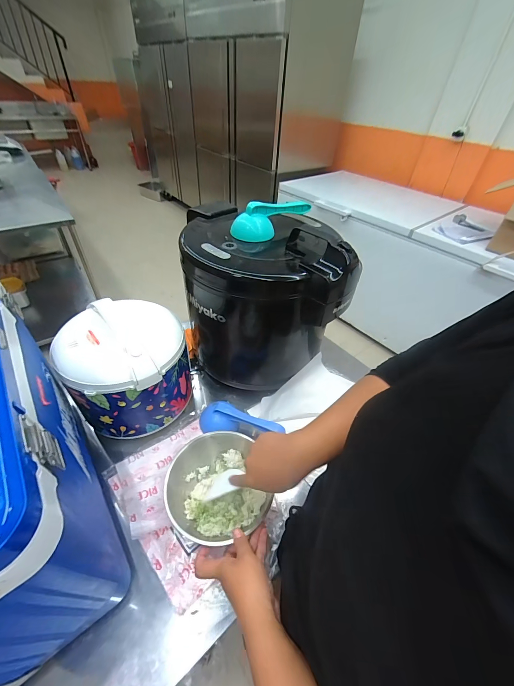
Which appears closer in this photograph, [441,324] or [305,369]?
[305,369]

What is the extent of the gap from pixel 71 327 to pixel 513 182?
1.850 m

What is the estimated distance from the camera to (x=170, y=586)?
0.460 meters

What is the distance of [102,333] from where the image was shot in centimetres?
54.9

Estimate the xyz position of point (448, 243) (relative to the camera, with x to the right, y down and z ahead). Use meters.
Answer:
(1.080, -0.557, 1.584)

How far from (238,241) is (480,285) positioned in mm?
1587

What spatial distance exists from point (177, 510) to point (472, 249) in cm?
184.8

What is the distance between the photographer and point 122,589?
45.0 centimetres

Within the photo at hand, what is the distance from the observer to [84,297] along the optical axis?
217.8 cm

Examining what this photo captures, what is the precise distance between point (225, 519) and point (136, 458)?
0.779ft

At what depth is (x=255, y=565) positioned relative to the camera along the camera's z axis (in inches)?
15.27

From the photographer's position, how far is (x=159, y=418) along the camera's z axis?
0.609 m

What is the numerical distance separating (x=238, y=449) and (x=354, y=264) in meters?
0.445

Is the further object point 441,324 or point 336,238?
point 441,324

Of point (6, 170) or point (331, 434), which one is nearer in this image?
point (331, 434)

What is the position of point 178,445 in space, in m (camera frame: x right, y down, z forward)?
(-0.177, 0.231, 0.634)

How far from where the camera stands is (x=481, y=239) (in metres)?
1.546

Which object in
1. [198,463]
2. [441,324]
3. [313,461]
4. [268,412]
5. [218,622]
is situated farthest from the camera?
[441,324]

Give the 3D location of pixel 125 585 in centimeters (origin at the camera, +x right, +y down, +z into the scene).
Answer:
(-21.3, 39.2, 45.6)

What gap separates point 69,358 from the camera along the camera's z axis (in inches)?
19.84

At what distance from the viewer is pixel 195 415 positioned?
0.692 m

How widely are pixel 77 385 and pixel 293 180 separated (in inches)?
90.41

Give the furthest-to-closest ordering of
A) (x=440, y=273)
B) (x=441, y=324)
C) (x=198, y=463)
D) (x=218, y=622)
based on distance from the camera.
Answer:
1. (x=441, y=324)
2. (x=440, y=273)
3. (x=198, y=463)
4. (x=218, y=622)
